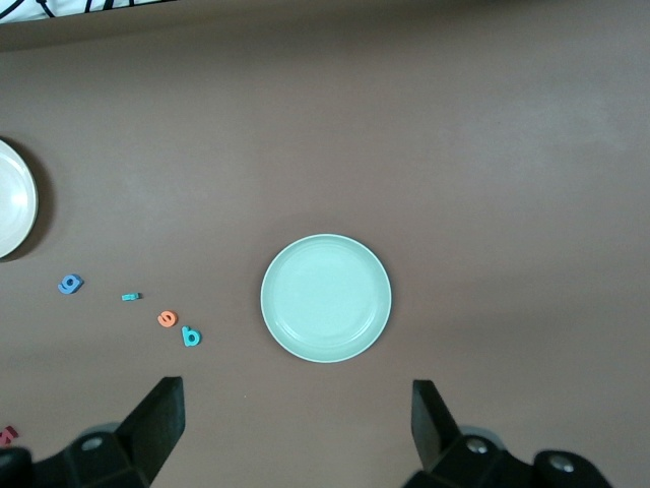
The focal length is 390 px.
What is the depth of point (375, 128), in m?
0.604
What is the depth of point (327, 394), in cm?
63.6
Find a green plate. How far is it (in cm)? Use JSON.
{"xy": [326, 287], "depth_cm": 62.0}
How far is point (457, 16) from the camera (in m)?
0.591
